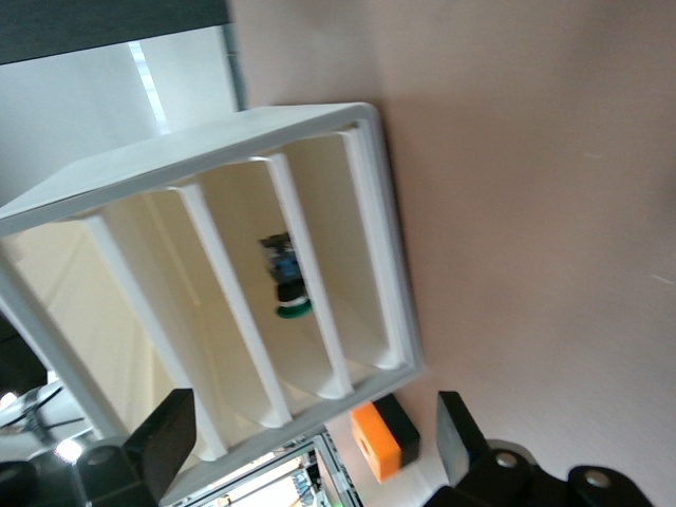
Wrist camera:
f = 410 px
Tell me the distance between the spot at pixel <394, 312> and the spot at pixel <133, 454>. Measure in inches. 12.3
Along the viewing direction, how far away is the spot at pixel <133, 454> (inches)? 4.4
Range to the spot at pixel <457, 73> (inches)? 9.3
Tell me how far it is between the spot at pixel <363, 67> and the spot at pixel <635, 312>. Measure in inches. 10.2
